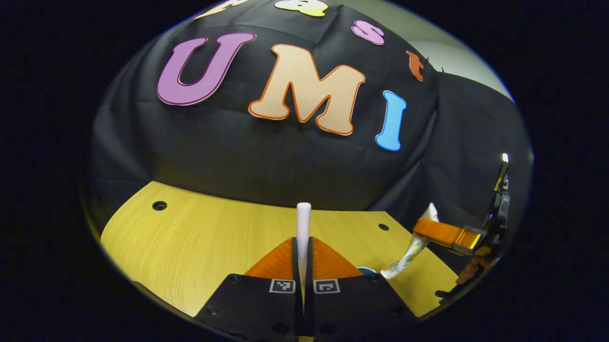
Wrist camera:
Now determine: the surface at (296, 89) or the surface at (401, 130), which is farther from the camera?

The surface at (401, 130)

The surface at (266, 189) — depth, in cm?

52.3 centimetres

Let me know the depth of the surface at (262, 225). (Unit: cm)

45.4 centimetres

Which has the larger distance to the camera, the surface at (304, 155) or the surface at (221, 74)?

The surface at (304, 155)

What's the depth of the surface at (218, 120) in this frame, in cm?

36.4 centimetres

Find the distance between the surface at (296, 89) and the surface at (401, 130). (Unit: cm)

53.7 centimetres

